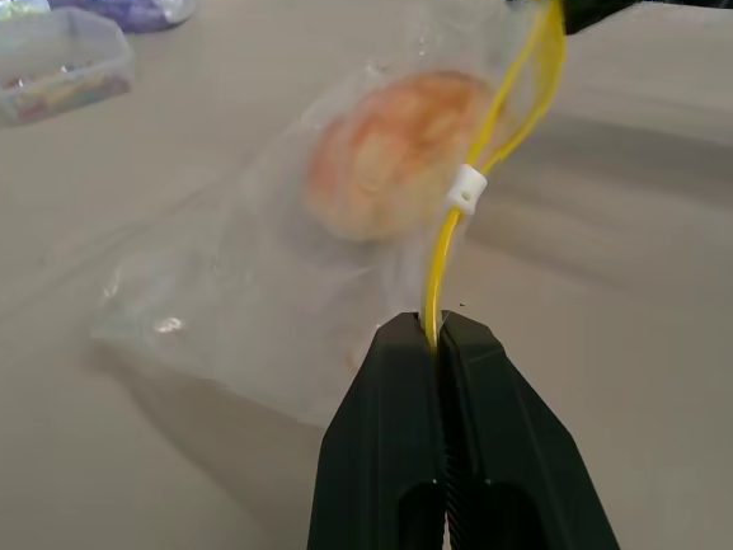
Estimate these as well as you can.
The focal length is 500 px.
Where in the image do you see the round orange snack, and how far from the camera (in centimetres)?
column 399, row 153, 19.7 cm
